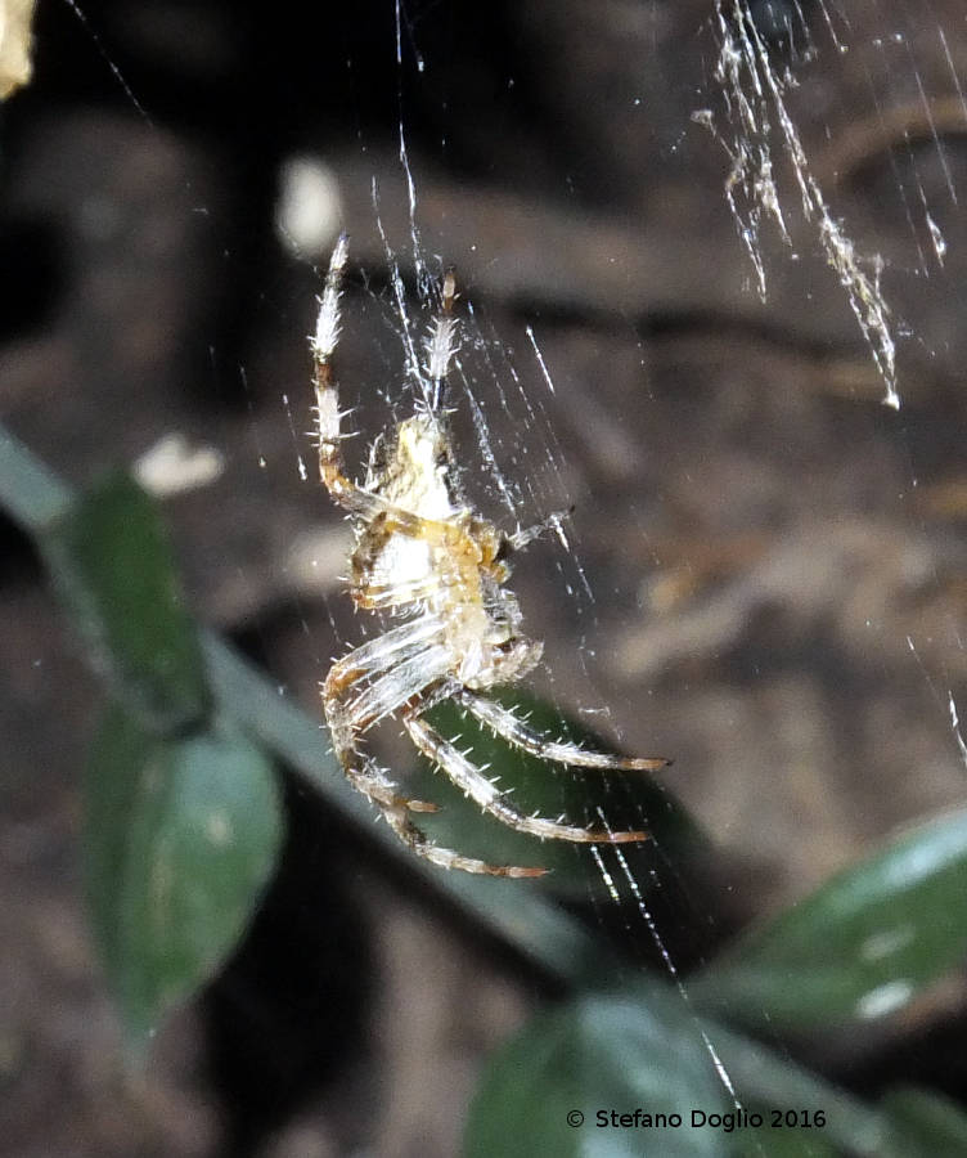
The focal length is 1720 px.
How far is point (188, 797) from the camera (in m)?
0.094
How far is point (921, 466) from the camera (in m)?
0.132
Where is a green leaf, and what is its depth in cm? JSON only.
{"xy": [172, 860], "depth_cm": 9.2}
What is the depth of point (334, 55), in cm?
13.0
